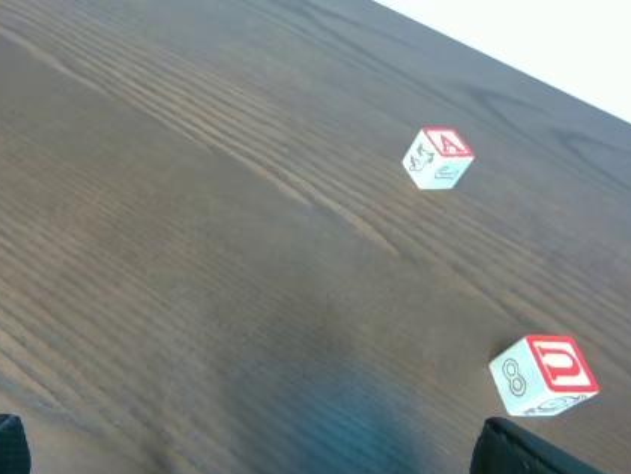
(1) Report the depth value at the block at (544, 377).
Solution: I'd say 229 mm.
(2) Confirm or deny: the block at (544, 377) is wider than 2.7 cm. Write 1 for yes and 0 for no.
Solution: 1
